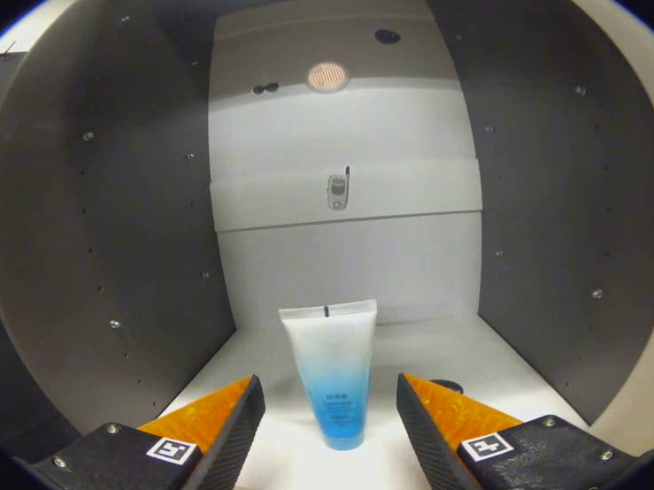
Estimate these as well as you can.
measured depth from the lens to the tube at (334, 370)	0.144 m
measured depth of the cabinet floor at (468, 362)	0.247 m
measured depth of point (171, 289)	0.251 m
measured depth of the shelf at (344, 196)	0.330 m
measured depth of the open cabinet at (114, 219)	0.183 m
